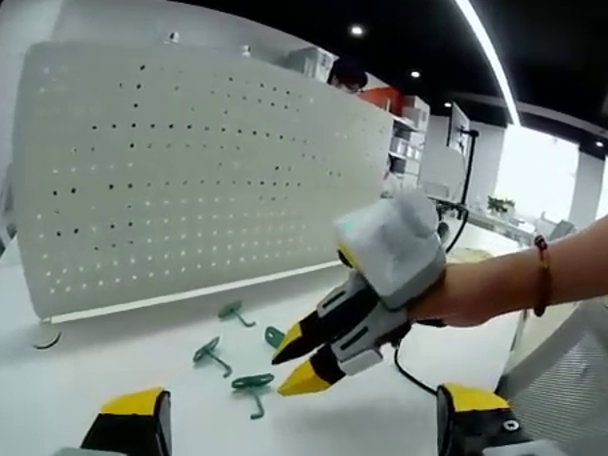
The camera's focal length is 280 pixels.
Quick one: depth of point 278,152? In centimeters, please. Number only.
44.9
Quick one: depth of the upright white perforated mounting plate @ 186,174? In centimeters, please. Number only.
35.8
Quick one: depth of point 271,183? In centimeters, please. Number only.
45.9
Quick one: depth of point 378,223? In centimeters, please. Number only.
19.3
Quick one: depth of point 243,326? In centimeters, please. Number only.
36.4
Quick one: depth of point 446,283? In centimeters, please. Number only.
20.1
